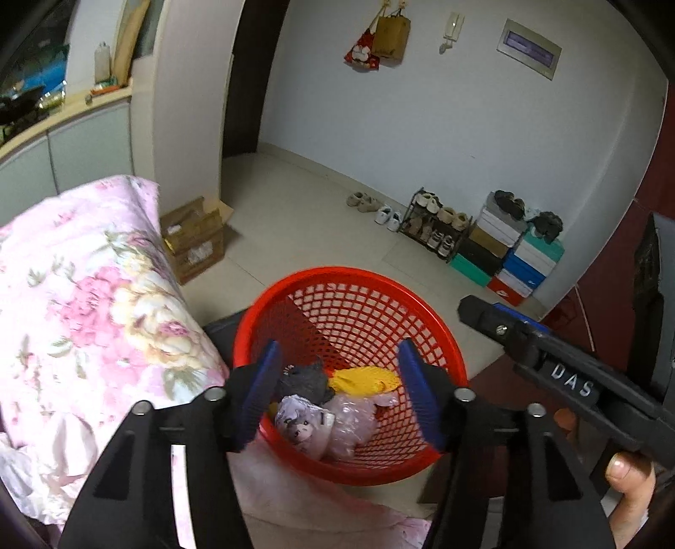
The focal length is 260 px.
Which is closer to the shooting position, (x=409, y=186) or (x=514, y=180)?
(x=514, y=180)

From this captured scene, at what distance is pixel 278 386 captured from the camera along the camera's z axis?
279 millimetres

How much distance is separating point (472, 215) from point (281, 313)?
5.609 ft

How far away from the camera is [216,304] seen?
3.147 feet

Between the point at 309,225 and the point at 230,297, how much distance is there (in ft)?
2.210

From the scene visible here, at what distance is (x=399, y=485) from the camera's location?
646 mm

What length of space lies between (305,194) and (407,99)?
97.3 centimetres

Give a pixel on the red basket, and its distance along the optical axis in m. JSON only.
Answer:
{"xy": [438, 333], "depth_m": 0.252}

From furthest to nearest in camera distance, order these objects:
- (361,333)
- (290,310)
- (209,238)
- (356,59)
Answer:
(356,59) > (209,238) > (361,333) > (290,310)

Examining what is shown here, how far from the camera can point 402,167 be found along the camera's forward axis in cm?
166.3

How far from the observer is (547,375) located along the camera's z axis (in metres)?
0.074

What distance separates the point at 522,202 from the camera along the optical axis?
46.38 inches

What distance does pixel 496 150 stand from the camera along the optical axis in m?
1.247

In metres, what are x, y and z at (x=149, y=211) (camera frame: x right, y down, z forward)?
(-0.278, -0.101, 0.302)

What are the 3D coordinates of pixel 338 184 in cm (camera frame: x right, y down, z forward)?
(1.2, -76.0, 196.8)

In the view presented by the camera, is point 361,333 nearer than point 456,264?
Yes

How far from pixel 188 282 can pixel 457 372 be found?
1.077 meters

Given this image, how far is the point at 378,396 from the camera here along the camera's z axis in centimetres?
28.7
